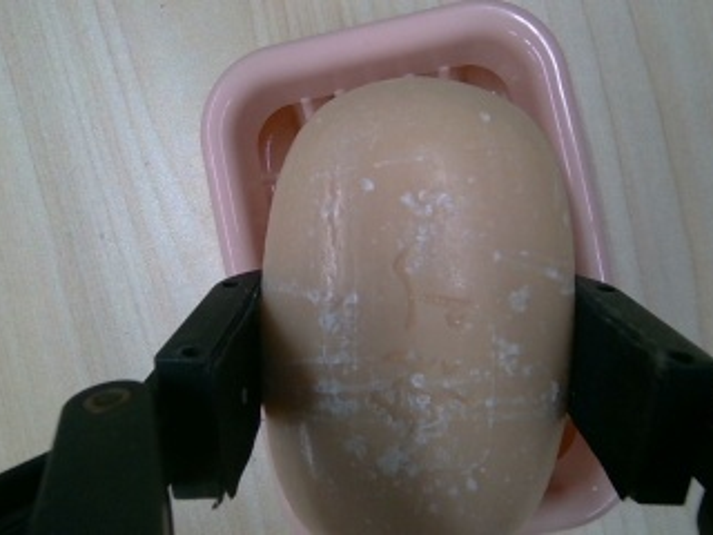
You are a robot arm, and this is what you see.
pixel (342,433) camera distance (inches): 3
pixel (170,45) camera distance (inches): 6
the soap bar near (415,302) camera distance (inches): 3
pixel (437,382) camera distance (inches): 3
pixel (480,308) camera distance (inches): 3
